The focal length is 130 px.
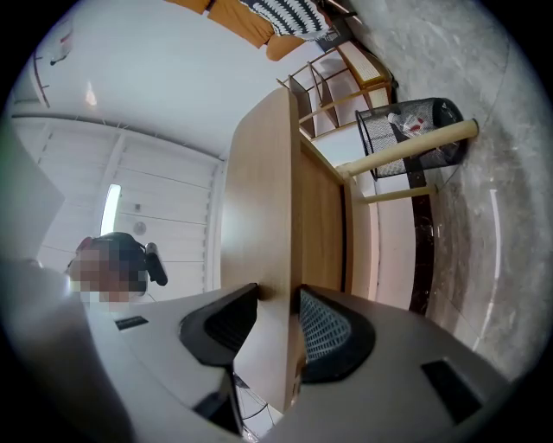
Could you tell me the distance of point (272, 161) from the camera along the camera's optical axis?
0.11m

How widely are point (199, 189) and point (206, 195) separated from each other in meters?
0.17

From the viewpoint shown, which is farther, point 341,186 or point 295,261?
point 341,186

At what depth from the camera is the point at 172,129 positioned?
152.9cm

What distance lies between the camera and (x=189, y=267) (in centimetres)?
209.1

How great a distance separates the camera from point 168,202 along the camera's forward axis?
1.91 m

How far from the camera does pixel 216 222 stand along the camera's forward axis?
2277mm

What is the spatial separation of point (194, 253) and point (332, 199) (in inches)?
105.88

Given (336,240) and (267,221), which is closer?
(267,221)

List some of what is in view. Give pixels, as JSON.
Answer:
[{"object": "wooden shelf", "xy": [346, 74]}, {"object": "black wire basket", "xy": [406, 135]}]

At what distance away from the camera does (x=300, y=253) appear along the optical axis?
0.324ft

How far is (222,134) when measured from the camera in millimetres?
1810

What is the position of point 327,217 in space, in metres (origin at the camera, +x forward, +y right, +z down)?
(0.185, 0.072, -0.004)

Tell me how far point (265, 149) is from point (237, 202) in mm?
61

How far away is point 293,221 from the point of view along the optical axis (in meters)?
0.10

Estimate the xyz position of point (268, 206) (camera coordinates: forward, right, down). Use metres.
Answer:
(0.109, -0.009, -0.012)

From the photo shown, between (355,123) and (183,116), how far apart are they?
7.201ft

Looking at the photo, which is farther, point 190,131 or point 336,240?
point 190,131
